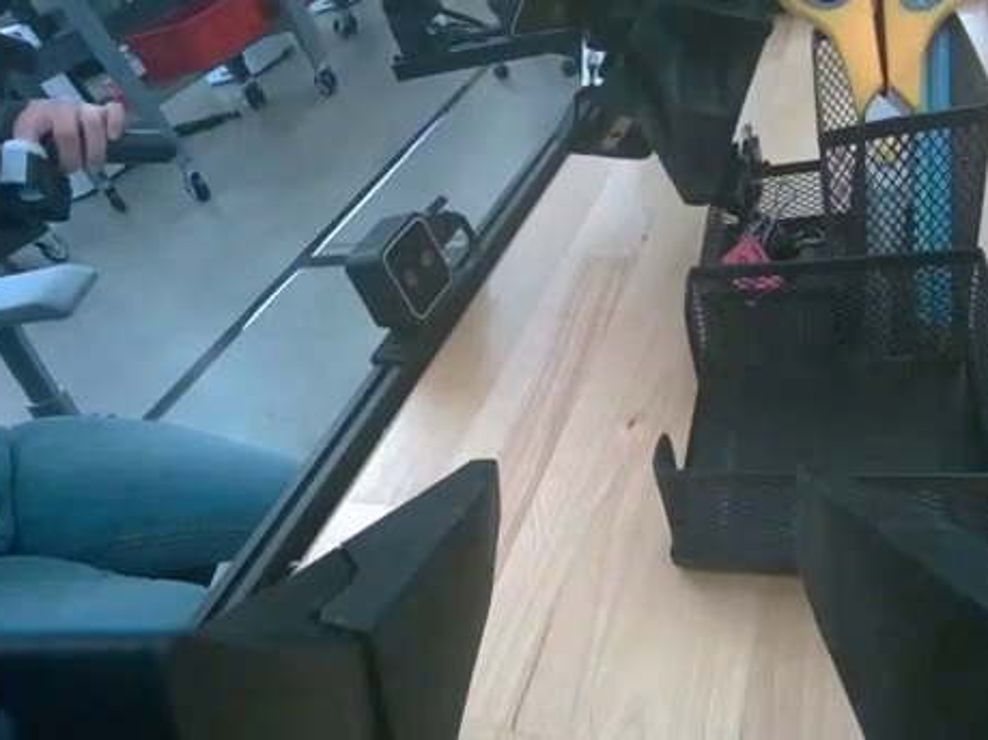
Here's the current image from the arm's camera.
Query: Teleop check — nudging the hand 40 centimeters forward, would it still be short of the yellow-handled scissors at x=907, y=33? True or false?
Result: false
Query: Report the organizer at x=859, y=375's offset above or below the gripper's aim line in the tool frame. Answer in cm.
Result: 3.5 centimeters down
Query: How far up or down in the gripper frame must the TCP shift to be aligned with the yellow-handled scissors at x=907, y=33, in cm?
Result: 9.0 centimeters up
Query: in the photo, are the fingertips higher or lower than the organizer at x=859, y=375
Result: lower
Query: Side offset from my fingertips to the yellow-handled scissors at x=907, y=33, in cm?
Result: 10.9 centimeters to the right
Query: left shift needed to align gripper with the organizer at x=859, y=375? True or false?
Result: false
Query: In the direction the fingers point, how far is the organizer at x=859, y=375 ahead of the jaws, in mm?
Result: approx. 162 millimeters
